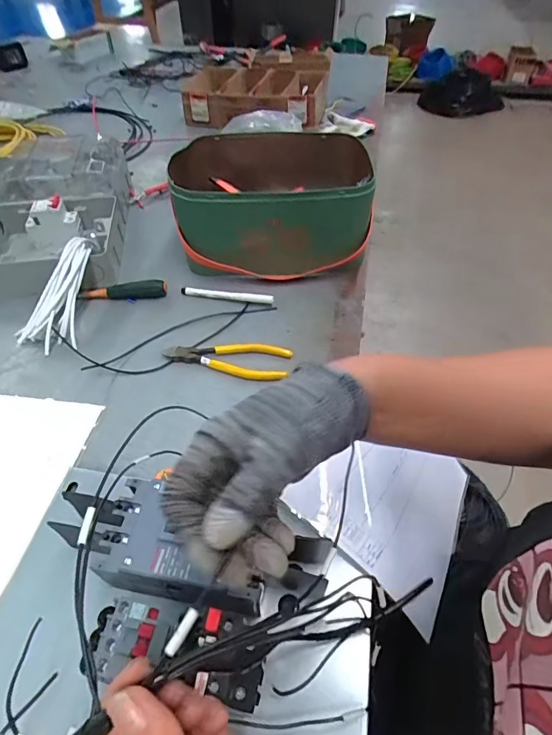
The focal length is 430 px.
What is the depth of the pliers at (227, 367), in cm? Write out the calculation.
Edge pixels: (162, 354), (293, 354)
True span across the line of sight ~ 16.9 cm
Apparent span = 293 - 162 = 131 px
Distance = focal length * true span / apparent span = 430 * 16.9 / 131 = 55.5 cm
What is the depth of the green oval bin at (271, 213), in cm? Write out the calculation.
Edge pixels: (170, 201), (374, 201)
True span across the line of sight ~ 33.7 cm
Apparent span = 374 - 170 = 204 px
Distance = focal length * true span / apparent span = 430 * 33.7 / 204 = 71.0 cm
